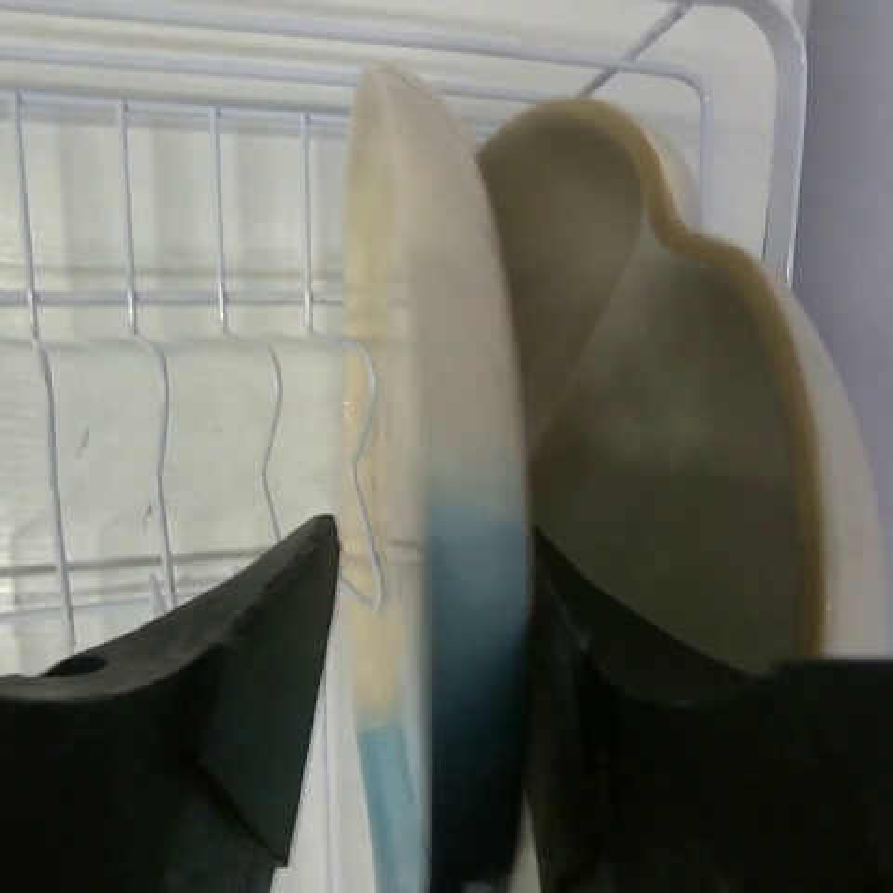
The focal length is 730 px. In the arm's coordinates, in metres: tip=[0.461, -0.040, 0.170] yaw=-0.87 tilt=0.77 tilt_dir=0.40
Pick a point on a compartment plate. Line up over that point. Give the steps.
Compartment plate: at (693, 466)
Where the gripper would land: (420, 533)
Offset right in the image ≈ 0.038 m
Offset up in the image ≈ 0.019 m
Image right, in the arm's axes = (cos(yaw), sin(yaw)) = (cos(-0.87), sin(-0.87)) = (0.645, -0.764)
Image up, in the arm's axes = (-sin(yaw), cos(yaw)) = (0.764, 0.645)
Move = offset right × image right + offset up × image up = 0.038 × (0.645, -0.764) + 0.019 × (0.764, 0.645) = (0.039, -0.017) m
Goal = tip + move = (0.461, -0.040) + (0.039, -0.017) = (0.500, -0.057) m
Length of the move = √(0.039² + (-0.017)²) = 0.043 m
Already lined up (within 0.02 m)? 0.043 ≥ 0.02, so no
